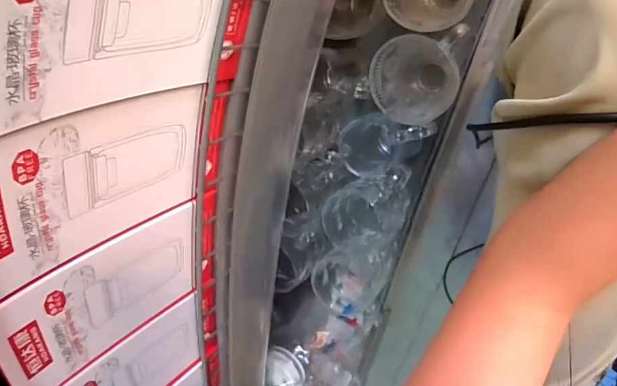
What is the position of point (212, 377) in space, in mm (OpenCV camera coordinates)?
(-108, 182, 396)

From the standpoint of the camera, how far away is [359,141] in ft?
2.124

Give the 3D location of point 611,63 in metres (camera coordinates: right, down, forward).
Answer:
(0.139, -0.067, 0.155)

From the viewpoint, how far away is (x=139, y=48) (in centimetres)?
19.5

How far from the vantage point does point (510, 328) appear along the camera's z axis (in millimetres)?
167

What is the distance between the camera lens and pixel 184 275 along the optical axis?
1.023 ft

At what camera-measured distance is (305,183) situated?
0.641 metres

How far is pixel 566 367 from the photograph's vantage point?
0.870 ft

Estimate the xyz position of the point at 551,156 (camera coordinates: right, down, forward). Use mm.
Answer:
(130, -22, 199)

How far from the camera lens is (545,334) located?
0.173m

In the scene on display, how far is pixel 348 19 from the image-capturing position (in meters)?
0.599

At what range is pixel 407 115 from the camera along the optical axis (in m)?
0.544
